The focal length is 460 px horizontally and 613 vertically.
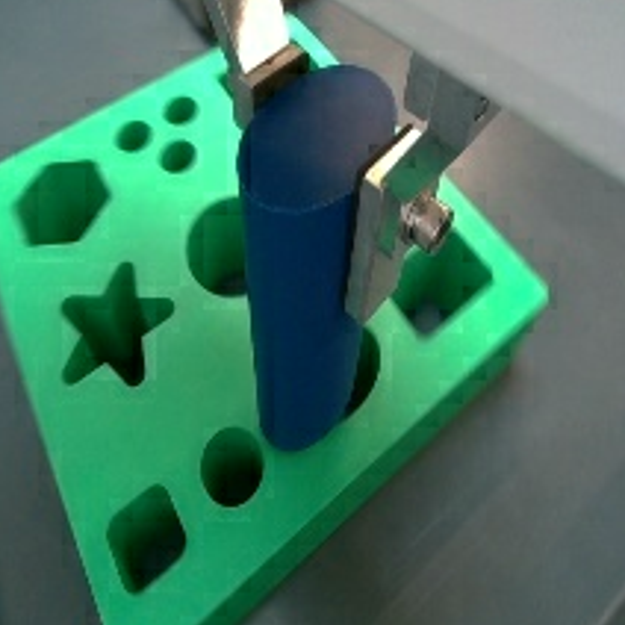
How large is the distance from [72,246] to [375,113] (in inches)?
7.23

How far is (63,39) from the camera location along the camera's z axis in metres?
0.403

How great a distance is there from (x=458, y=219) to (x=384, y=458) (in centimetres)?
11.2

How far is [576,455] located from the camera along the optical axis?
0.256 metres

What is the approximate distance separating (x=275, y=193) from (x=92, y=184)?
0.210m

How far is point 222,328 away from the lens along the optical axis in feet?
0.726

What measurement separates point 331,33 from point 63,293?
29.8cm

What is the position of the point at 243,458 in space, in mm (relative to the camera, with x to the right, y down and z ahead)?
(-33, 51, 214)

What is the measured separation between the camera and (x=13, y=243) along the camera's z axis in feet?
0.781

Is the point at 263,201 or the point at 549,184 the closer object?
the point at 263,201

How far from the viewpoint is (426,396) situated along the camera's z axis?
0.692 ft

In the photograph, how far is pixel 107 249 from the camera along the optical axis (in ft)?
0.785

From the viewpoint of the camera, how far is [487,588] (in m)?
0.223

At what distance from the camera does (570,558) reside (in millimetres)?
232

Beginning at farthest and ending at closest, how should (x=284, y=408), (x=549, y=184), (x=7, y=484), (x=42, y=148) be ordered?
(x=549, y=184) > (x=42, y=148) > (x=7, y=484) > (x=284, y=408)

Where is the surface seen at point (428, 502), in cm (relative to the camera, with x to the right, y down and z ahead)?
(6.0, 7.4, 23.9)

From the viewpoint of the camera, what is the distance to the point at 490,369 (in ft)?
0.824

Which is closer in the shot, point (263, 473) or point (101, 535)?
point (101, 535)

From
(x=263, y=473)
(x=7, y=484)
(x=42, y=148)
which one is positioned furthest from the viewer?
(x=42, y=148)

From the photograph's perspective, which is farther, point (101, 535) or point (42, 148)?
point (42, 148)

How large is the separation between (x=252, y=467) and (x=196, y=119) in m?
0.166

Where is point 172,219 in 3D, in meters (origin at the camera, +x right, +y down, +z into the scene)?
(-0.077, -0.038, 0.250)
